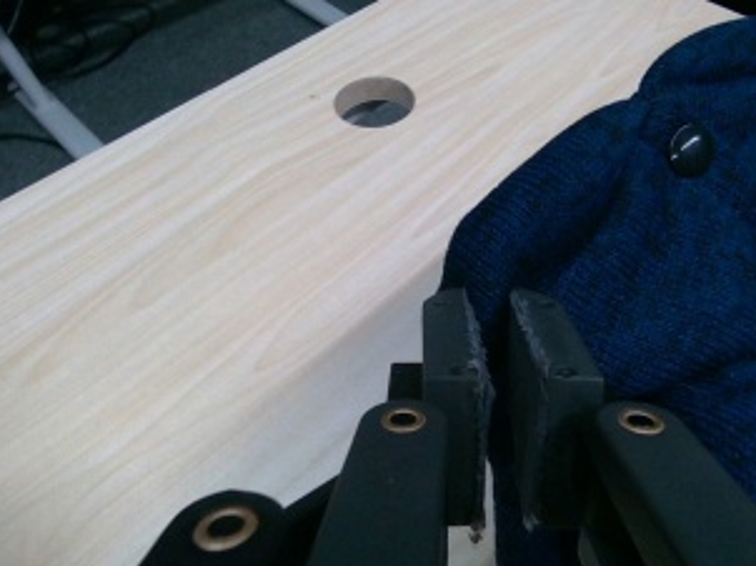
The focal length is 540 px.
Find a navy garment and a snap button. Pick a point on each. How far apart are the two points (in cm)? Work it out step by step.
Navy garment: at (734, 274), depth ~ 9.7 cm
Snap button: at (692, 141), depth ~ 10.4 cm
Offset in the image plane ~ 2.6 cm
Depth offset = 10.4 - 9.7 = 0.7 cm
Total distance = sqrt(offset in the image plane**2 + depth offset**2) = sqrt(2.6**2 + 0.7**2) = 2.7 cm
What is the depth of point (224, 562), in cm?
5.3
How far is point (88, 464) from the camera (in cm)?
21.2
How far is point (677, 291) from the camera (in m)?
0.095
